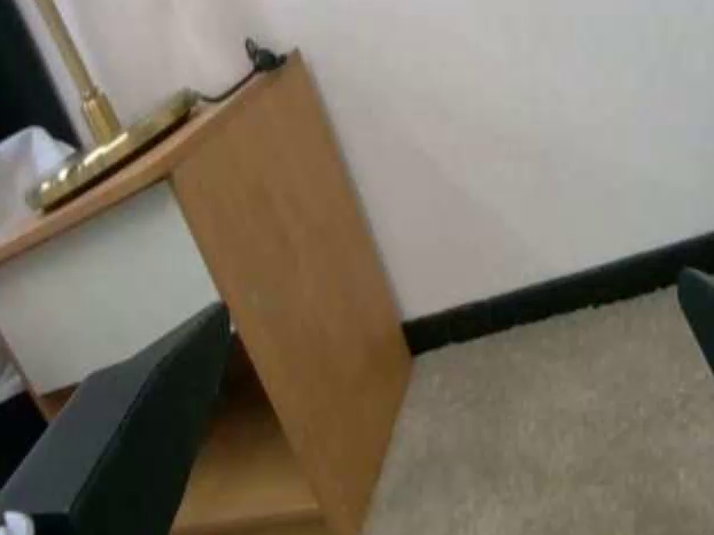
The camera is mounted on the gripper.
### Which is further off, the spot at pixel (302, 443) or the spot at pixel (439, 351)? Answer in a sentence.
The farther one is the spot at pixel (439, 351).

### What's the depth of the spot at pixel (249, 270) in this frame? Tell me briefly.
Close to 681 millimeters.

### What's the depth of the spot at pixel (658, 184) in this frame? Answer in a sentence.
The depth is 745 millimeters.

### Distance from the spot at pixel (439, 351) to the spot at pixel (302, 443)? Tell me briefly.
Around 337 millimeters, point to point.

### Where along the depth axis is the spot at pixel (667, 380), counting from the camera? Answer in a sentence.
That's 676 millimeters.

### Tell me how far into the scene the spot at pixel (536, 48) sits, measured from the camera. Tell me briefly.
737 millimeters, roughly.

